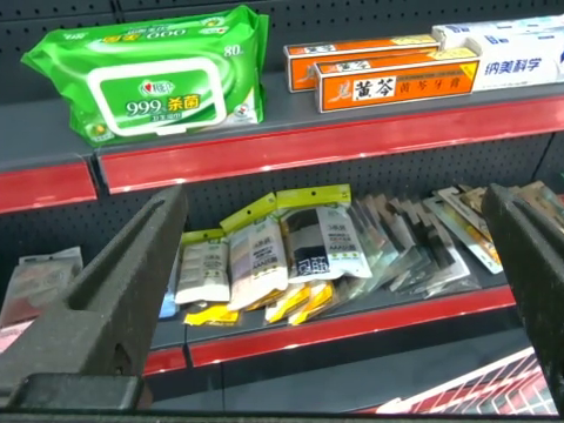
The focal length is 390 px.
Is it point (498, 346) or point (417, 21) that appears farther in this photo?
point (498, 346)

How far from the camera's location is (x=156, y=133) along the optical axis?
1.225 feet

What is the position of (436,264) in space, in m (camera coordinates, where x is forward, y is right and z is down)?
(0.684, 0.280, 0.097)

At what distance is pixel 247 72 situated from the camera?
352mm

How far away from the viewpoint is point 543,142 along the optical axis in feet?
2.759

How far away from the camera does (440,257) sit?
0.695 metres

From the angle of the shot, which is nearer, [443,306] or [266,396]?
[443,306]

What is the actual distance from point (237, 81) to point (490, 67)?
271 millimetres

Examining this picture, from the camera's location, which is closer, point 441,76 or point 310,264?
point 441,76

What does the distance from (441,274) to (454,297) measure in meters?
0.045

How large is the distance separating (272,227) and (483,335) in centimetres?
70.3

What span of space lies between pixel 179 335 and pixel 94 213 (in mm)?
310

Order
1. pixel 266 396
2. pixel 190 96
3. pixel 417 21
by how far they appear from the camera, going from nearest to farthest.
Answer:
pixel 190 96, pixel 417 21, pixel 266 396

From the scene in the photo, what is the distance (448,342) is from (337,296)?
54.2 cm

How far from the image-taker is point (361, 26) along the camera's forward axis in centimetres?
60.5

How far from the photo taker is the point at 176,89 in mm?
344

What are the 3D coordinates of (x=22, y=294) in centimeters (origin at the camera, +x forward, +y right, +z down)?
(71.0, -46.0, 14.8)

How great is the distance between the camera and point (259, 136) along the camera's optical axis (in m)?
0.384

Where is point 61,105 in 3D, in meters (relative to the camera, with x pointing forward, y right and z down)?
(0.475, -0.263, -0.127)

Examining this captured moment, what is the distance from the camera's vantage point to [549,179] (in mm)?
905

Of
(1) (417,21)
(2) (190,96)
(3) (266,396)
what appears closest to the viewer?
(2) (190,96)

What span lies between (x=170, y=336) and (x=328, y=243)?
0.318 metres

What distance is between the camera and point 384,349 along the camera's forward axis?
1.000 meters
